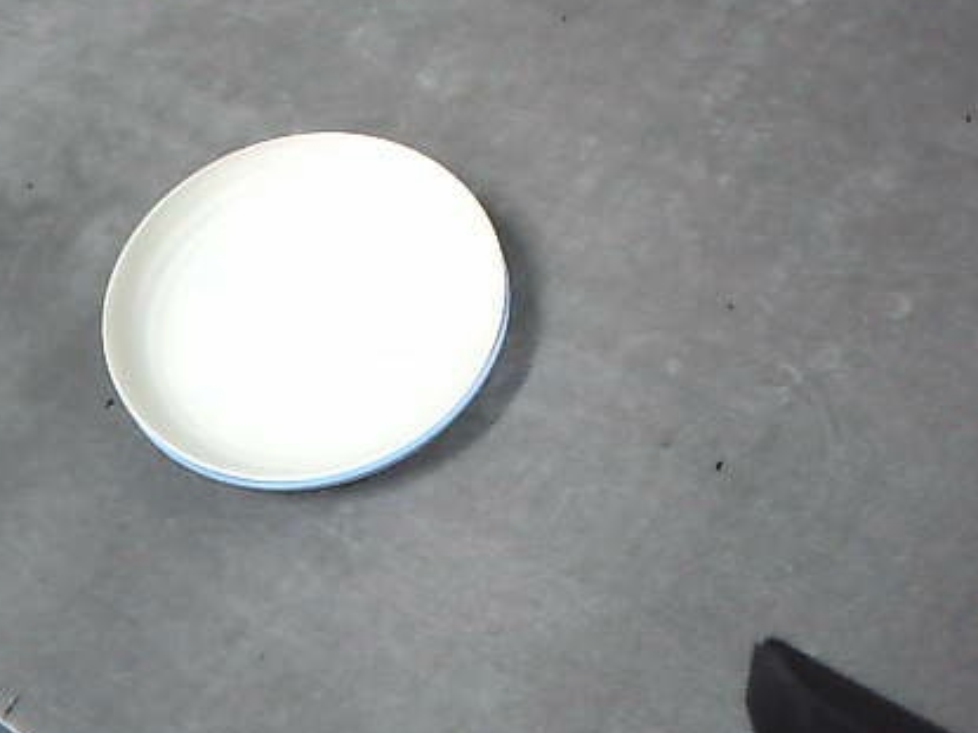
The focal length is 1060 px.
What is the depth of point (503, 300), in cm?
50.7
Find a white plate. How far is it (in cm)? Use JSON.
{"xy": [305, 305], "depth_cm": 54.7}
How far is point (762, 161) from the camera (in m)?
0.55
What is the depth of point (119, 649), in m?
0.48
